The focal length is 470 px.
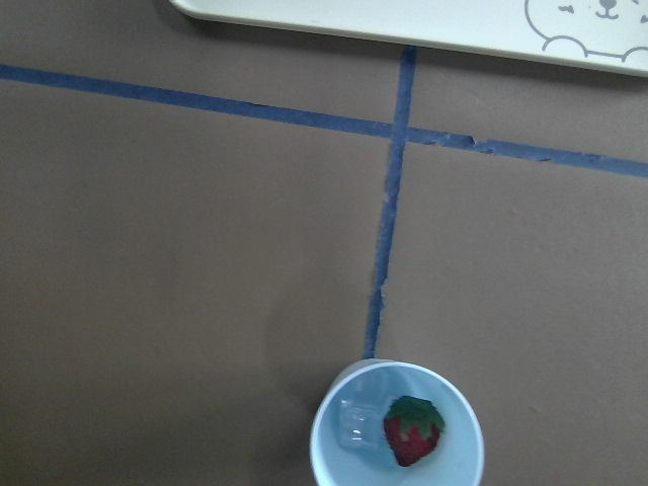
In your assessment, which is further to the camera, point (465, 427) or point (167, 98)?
point (167, 98)

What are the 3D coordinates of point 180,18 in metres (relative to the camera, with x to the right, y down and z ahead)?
(-0.097, -0.154, 0.318)

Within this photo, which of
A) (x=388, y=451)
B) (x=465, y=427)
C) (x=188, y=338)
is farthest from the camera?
(x=188, y=338)

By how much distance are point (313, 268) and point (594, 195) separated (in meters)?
0.190

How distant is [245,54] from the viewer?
31.6 cm

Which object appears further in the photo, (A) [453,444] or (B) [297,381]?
(B) [297,381]

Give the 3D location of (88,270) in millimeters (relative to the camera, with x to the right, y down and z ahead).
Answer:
(-152, 16, 302)

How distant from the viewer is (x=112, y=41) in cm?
31.7

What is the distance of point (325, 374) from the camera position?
0.972ft

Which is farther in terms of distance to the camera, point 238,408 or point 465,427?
point 238,408

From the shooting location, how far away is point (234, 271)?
0.302 m

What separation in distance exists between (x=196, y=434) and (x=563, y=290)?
24.9 cm

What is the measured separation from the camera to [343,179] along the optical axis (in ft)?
1.010

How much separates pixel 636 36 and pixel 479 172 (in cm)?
14.5

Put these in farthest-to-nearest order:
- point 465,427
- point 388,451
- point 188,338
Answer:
1. point 188,338
2. point 388,451
3. point 465,427

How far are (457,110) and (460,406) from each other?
19.0 cm

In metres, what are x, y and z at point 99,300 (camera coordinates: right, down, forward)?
(-0.144, 0.035, 0.301)

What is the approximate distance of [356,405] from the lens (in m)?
0.286

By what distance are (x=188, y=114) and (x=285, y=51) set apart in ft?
0.253

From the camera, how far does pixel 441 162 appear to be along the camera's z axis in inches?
12.16

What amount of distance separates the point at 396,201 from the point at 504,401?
14.3 centimetres

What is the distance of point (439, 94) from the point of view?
12.33 inches

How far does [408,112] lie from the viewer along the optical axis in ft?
1.024
